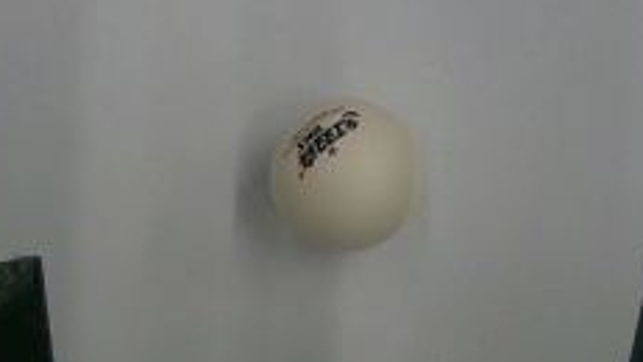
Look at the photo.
To pick up the white ball, how wide is it across? Measure in cm.

3.7

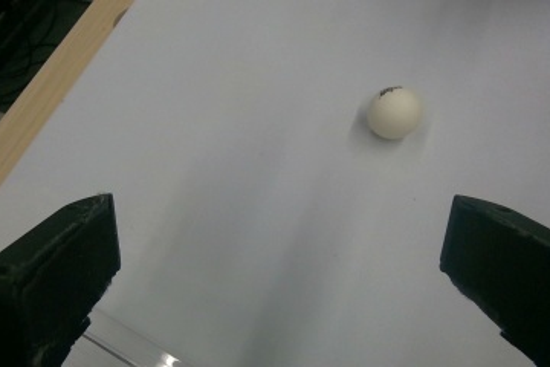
To pick up the ball, how wide is it across? Measure in cm.

3.7

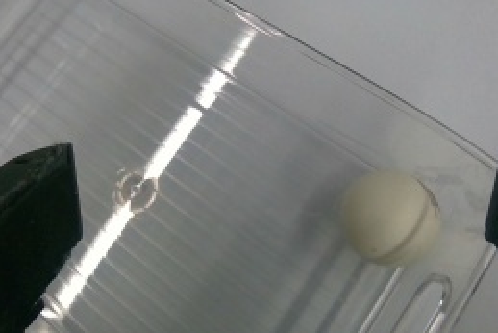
To pick up the small white ball, how wide is it across? Measure in cm.

3.6

